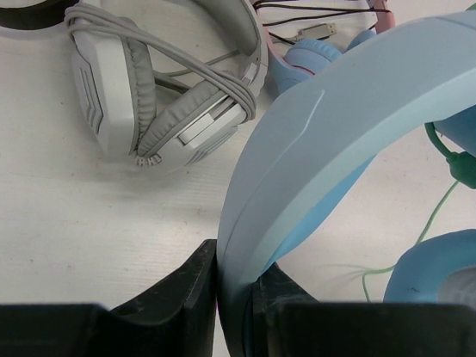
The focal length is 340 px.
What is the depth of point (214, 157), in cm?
38.4
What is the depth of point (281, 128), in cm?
10.0
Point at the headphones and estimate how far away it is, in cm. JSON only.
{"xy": [115, 77], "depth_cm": 25.7}
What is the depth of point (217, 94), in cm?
28.1
